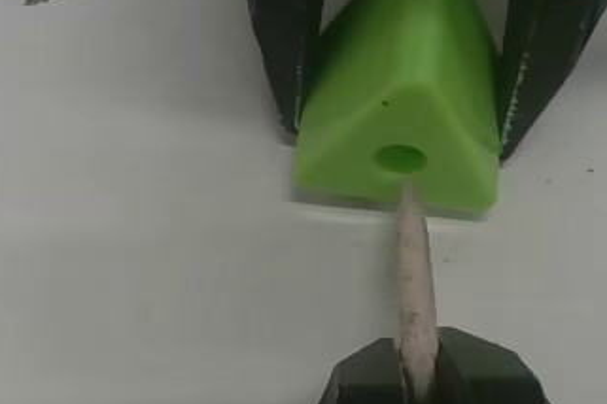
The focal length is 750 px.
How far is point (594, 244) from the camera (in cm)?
11.4
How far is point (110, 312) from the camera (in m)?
0.109
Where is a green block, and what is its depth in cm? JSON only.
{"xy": [399, 104], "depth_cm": 9.5}
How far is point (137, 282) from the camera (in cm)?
11.1
